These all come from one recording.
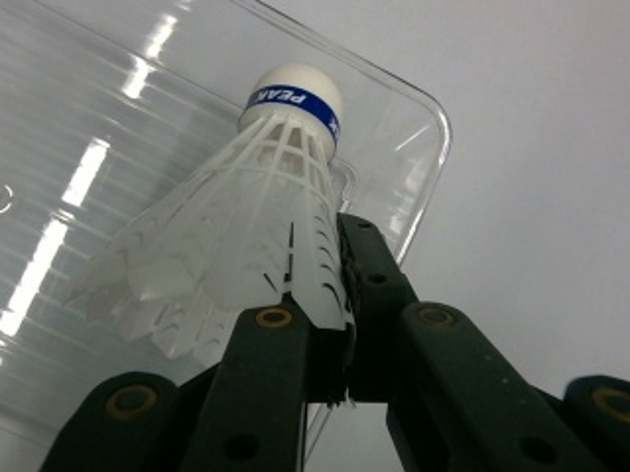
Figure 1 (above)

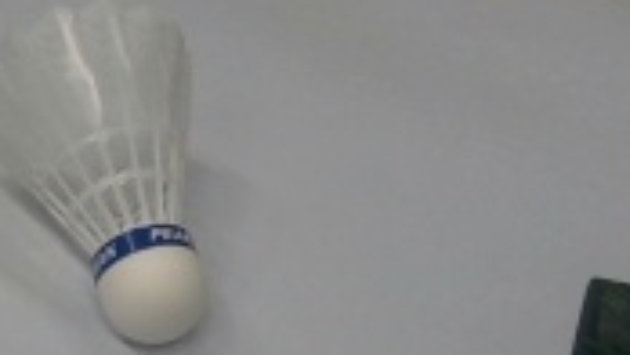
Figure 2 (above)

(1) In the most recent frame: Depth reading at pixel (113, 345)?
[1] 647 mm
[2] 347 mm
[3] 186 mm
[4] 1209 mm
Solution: [3] 186 mm
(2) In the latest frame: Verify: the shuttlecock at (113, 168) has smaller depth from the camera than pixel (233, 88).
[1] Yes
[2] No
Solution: [1] Yes
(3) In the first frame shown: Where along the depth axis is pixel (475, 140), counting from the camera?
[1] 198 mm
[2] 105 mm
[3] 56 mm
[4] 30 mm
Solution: [1] 198 mm
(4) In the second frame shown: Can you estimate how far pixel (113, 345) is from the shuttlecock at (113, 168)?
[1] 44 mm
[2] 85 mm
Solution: [1] 44 mm
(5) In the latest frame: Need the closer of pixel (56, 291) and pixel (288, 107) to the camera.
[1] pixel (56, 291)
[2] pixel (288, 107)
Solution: [1] pixel (56, 291)
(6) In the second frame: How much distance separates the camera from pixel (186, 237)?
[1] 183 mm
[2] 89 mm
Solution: [1] 183 mm
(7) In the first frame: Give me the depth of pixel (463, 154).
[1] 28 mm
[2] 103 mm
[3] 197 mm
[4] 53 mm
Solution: [3] 197 mm
